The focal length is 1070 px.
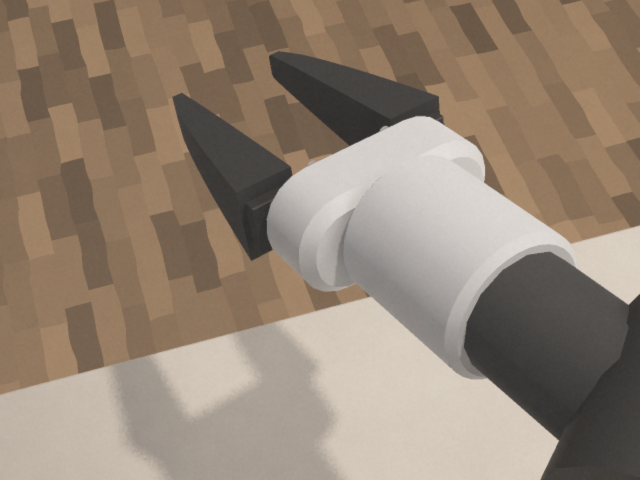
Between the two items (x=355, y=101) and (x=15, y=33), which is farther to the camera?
(x=15, y=33)

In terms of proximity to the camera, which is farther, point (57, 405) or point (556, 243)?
point (57, 405)

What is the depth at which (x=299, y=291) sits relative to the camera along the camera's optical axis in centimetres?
144.5

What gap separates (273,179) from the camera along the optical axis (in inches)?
16.03

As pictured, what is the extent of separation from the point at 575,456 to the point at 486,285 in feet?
0.231

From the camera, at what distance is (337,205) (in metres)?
0.382

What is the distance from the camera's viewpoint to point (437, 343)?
13.83 inches

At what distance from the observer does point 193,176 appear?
5.142 feet

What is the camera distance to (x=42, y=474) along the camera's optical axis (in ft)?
1.843

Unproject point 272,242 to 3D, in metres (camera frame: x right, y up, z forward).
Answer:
(-0.018, -0.001, 0.403)

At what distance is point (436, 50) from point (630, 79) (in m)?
0.308

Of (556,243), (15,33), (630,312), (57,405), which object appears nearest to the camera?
(630,312)

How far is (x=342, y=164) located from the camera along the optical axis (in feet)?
1.303

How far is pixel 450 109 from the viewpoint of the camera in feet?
5.391

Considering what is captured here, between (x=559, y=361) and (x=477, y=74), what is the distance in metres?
1.417

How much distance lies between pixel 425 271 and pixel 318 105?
15.0 cm

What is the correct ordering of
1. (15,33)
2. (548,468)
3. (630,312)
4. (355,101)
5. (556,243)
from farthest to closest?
(15,33)
(355,101)
(556,243)
(630,312)
(548,468)

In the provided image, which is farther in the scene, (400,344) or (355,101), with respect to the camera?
(400,344)

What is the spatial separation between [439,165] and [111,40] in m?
1.445

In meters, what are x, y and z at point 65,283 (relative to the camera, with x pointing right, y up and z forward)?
(-0.347, -0.059, 1.456)

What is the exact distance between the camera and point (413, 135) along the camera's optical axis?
406 mm

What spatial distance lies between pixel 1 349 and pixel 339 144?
568mm

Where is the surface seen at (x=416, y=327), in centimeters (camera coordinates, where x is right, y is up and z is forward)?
(3.3, -3.0, 36.1)
